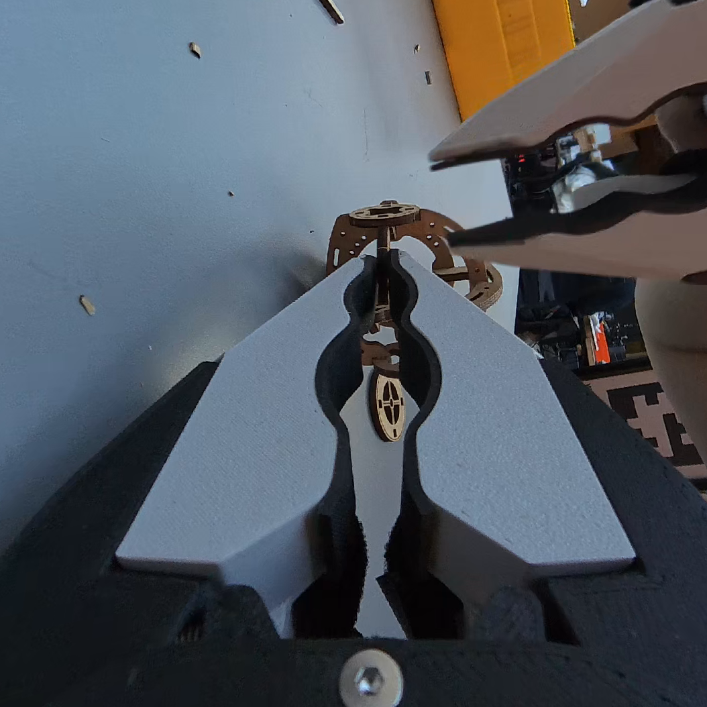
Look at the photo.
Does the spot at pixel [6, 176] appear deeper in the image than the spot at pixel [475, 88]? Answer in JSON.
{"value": false}

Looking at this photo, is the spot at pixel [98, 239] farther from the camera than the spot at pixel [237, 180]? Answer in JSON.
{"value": false}

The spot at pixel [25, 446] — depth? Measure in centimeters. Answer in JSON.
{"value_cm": 8.8}

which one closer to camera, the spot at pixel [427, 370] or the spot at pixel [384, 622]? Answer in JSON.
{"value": "spot at pixel [427, 370]"}

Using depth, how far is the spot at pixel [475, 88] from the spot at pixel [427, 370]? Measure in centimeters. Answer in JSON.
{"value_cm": 42.5}

